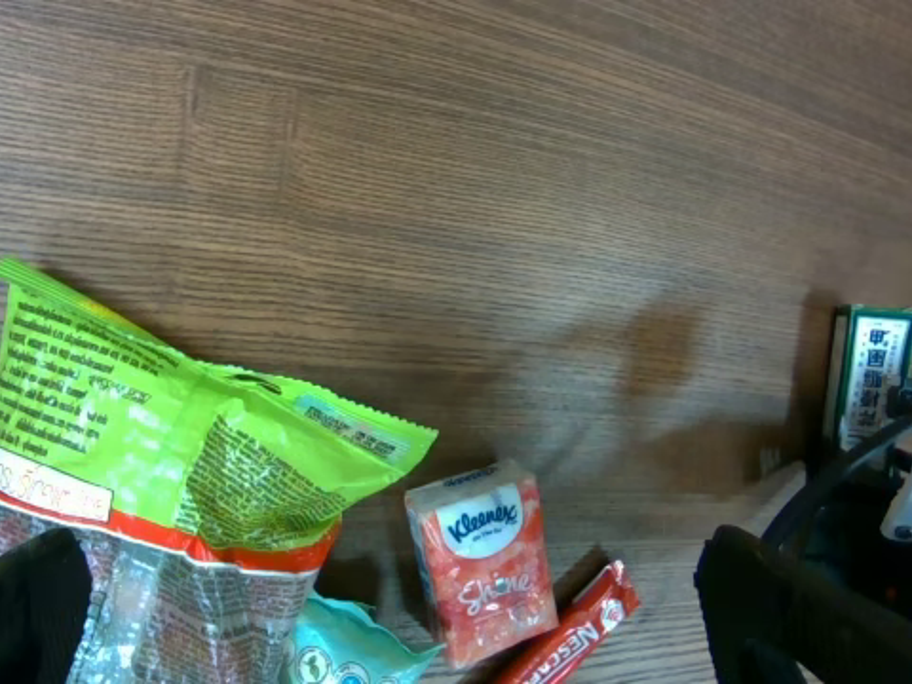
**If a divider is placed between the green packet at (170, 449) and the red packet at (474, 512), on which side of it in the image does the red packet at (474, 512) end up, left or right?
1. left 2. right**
2.

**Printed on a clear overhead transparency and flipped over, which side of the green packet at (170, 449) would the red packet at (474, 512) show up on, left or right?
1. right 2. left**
2.

